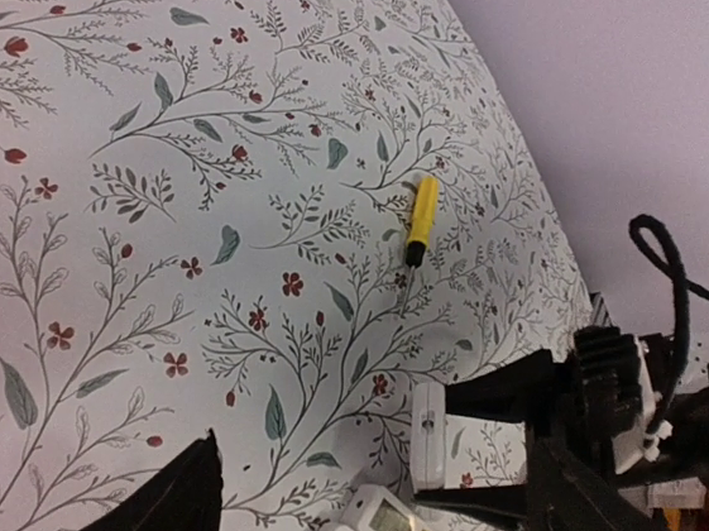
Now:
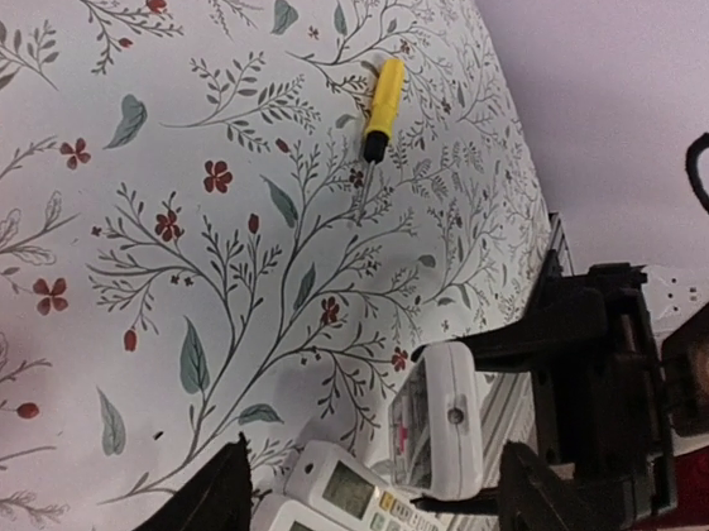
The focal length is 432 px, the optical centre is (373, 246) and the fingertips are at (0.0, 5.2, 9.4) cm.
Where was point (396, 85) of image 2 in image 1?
[431, 201]
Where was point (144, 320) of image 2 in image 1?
[241, 385]
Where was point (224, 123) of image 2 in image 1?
[295, 244]
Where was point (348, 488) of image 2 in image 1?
[391, 523]
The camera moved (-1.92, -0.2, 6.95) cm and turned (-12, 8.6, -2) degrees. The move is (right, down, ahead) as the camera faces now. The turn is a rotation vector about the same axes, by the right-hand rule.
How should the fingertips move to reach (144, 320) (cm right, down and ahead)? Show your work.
In image 1: (241, 385)
Lens distortion: too large to triangulate
Depth by eye ≈ 15.3 cm
Right of the camera ≈ -9.0 cm
Down from the camera ≈ 2.9 cm
Offset = (right, down, depth) - fingertips = (-9.0, 2.9, 15.3) - (0.0, 5.2, 9.4) = (-9.0, -2.3, 5.9) cm
Would closing now pinch that exact spot? no
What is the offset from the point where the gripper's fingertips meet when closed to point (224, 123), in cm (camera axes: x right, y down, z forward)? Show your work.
In image 1: (295, 244)
Lens distortion: too large to triangulate
Depth by eye ≈ 19.7 cm
Right of the camera ≈ -7.3 cm
Down from the camera ≈ -6.0 cm
Offset = (right, down, depth) - fingertips = (-7.3, -6.0, 19.7) - (0.0, 5.2, 9.4) = (-7.3, -11.2, 10.3) cm
Would closing now pinch that exact spot? no
